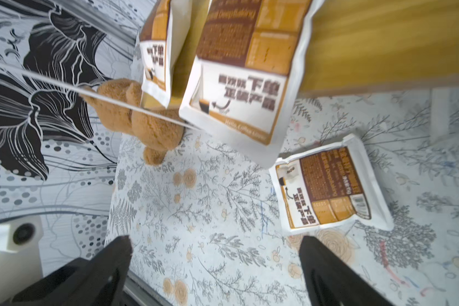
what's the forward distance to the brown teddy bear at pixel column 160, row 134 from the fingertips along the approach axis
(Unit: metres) 0.266 m
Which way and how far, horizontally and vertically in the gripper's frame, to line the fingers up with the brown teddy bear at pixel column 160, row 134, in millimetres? left 111 mm, down 64 mm
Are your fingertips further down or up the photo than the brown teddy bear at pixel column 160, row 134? down
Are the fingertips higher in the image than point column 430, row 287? yes
